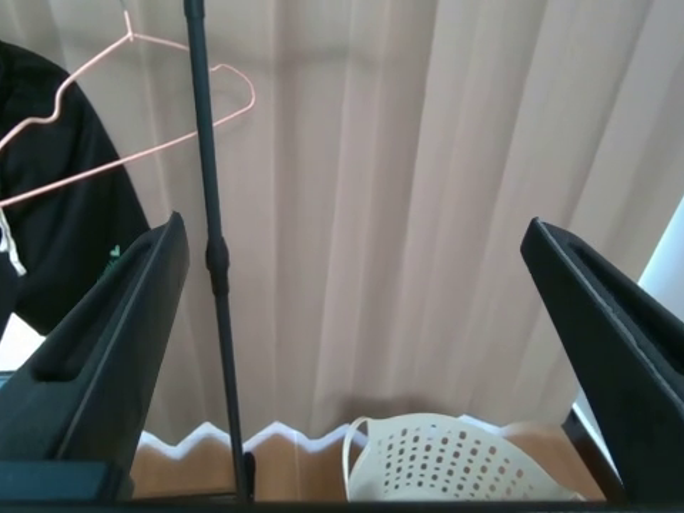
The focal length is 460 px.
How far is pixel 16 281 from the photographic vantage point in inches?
25.46

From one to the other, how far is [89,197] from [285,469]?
908 mm

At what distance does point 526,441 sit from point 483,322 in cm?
50.0

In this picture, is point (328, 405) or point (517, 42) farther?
point (328, 405)

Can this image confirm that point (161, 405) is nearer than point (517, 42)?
No

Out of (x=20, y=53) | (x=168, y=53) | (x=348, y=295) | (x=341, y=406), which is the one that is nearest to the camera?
(x=20, y=53)

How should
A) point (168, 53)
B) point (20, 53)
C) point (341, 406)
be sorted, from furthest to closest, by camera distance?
1. point (341, 406)
2. point (168, 53)
3. point (20, 53)

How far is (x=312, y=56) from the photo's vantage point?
29.82 inches

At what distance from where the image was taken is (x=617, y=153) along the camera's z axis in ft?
3.09

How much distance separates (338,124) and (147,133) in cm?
34.8

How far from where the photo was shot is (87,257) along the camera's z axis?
0.74m

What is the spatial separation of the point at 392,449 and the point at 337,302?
0.37m

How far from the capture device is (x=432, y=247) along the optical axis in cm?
100.3

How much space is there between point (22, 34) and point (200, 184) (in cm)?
35.6

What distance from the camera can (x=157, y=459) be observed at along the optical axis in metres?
1.23

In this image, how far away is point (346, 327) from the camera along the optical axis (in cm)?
110.9

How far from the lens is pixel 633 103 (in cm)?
88.3

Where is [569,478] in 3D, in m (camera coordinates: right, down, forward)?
(0.640, 0.625, 1.309)

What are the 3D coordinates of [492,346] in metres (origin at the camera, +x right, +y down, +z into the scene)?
(0.394, 0.239, 1.224)

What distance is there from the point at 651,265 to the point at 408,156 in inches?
27.37

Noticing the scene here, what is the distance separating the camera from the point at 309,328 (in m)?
1.09

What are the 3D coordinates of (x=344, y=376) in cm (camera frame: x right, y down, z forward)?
(0.5, 31.8, 121.3)
